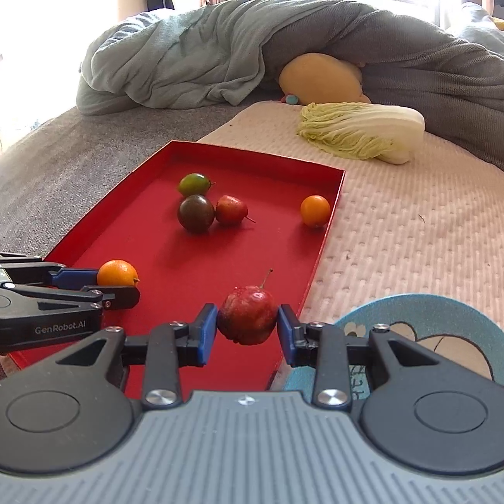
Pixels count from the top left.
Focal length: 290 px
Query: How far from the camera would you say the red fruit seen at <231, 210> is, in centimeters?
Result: ~28.8 cm
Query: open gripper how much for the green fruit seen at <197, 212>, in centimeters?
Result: ~3.6 cm
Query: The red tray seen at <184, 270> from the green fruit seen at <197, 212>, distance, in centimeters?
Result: ~5.8 cm
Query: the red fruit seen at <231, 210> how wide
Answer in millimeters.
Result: ~33 mm
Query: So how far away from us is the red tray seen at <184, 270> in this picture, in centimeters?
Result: ~26.7 cm
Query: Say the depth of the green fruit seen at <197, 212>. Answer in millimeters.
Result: ~281 mm
